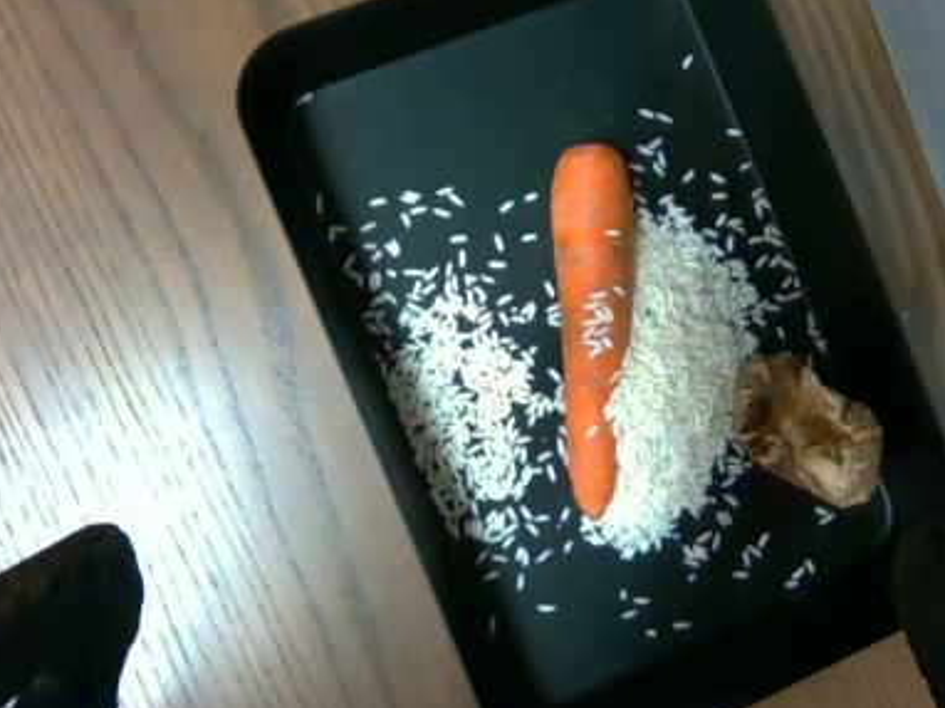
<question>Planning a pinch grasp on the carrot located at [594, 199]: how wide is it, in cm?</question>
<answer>2.4</answer>
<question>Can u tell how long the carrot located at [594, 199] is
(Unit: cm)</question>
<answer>13.7</answer>
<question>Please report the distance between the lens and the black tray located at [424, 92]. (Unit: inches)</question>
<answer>12.1</answer>
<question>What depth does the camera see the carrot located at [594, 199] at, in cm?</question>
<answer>29.0</answer>
